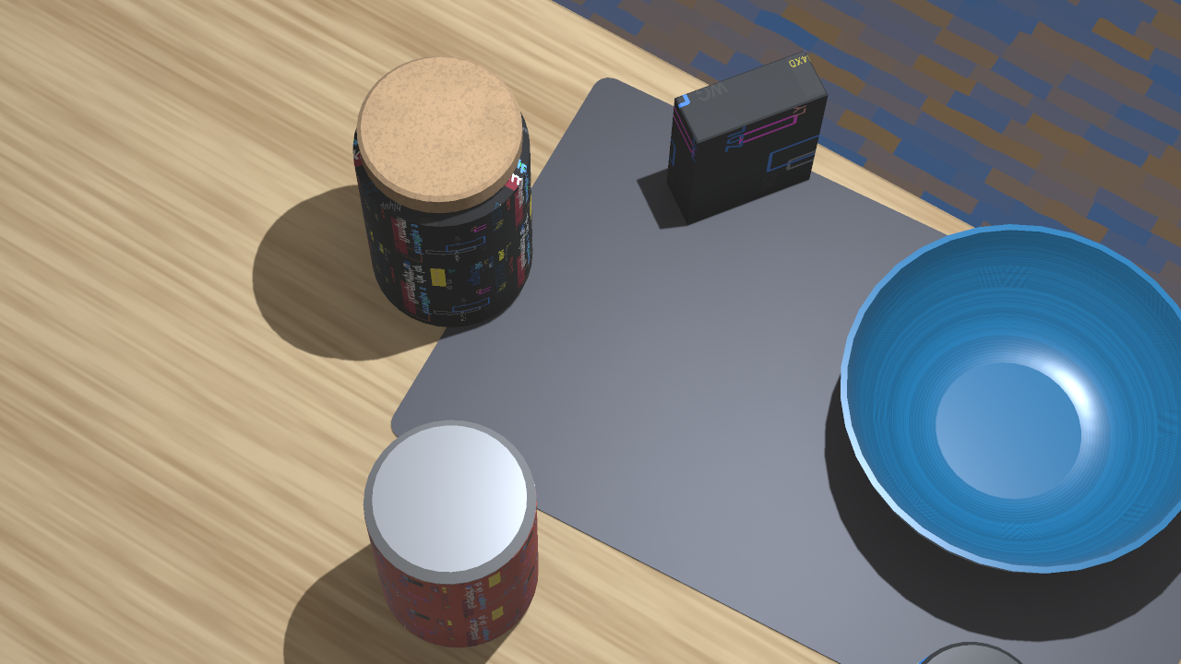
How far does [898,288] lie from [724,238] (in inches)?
3.92

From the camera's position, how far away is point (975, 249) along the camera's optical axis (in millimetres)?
1099

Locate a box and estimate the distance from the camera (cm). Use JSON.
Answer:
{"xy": [745, 136], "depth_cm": 108.1}

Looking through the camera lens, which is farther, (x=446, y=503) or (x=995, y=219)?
(x=995, y=219)

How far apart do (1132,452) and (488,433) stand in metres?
0.32

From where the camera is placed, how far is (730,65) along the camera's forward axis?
215.1 centimetres

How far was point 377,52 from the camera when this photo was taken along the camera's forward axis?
1186mm

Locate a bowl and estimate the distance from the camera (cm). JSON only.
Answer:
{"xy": [1019, 398], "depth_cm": 110.9}

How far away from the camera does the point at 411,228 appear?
1020mm

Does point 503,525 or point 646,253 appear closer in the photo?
point 503,525

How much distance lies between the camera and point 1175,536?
108.7 centimetres

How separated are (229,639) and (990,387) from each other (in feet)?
1.26

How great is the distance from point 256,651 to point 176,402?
0.13 m

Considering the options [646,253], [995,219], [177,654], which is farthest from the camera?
[995,219]

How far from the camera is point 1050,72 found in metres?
2.15

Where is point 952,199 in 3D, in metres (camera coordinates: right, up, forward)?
(0.332, 0.121, 2.098)

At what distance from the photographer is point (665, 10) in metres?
2.17

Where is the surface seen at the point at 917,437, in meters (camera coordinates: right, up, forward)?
(0.157, -0.051, 1.099)

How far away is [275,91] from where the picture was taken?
117.6cm
